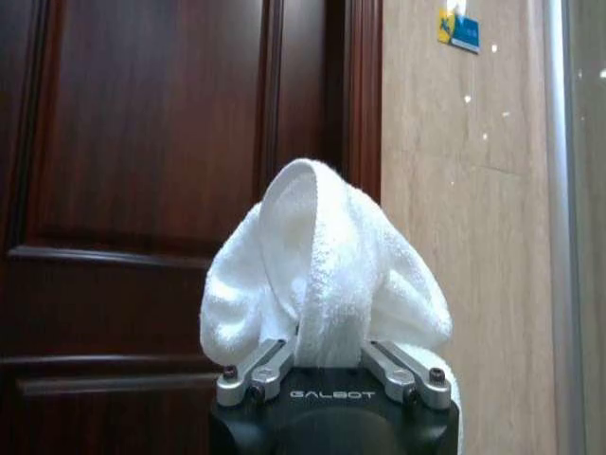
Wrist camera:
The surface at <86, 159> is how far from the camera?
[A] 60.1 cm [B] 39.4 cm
A
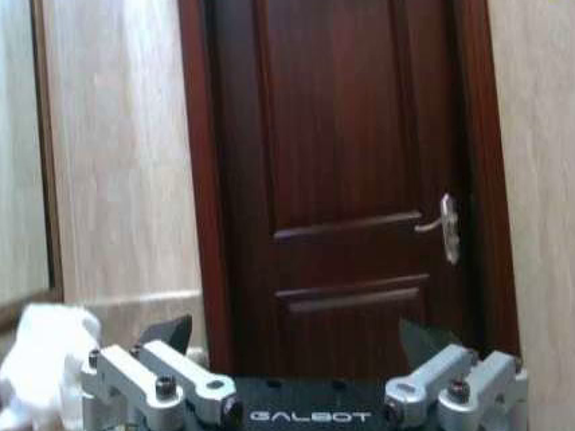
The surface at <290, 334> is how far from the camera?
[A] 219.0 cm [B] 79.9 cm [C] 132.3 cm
C
